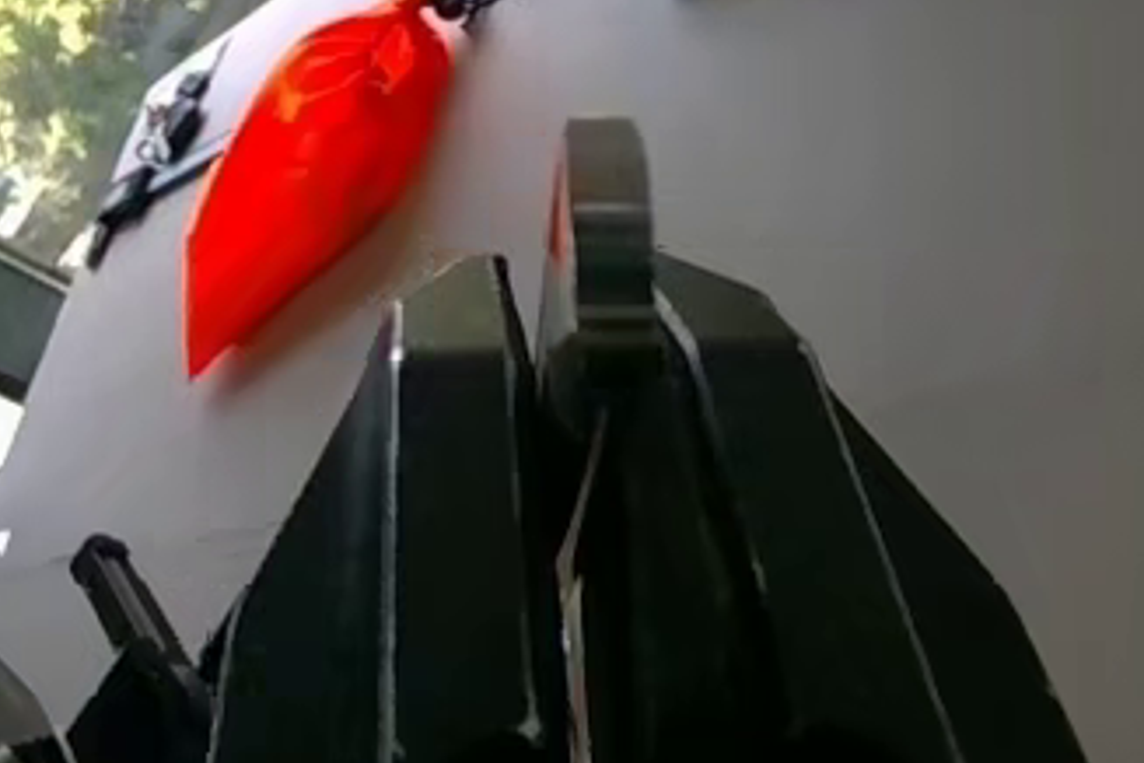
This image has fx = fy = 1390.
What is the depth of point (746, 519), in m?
0.066
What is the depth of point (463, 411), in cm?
7.5
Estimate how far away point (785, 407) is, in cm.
7.2
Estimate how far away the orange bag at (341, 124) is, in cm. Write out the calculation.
True size ~ 8.1 cm
Opposite edges: (267, 77), (415, 171)
Size in pixels = sqrt((415 - 267)**2 + (171 - 77)**2) = 175 px
Distance = focal length * true size / size in pixels = 1390 * 8.1 / 175 = 64.3 cm
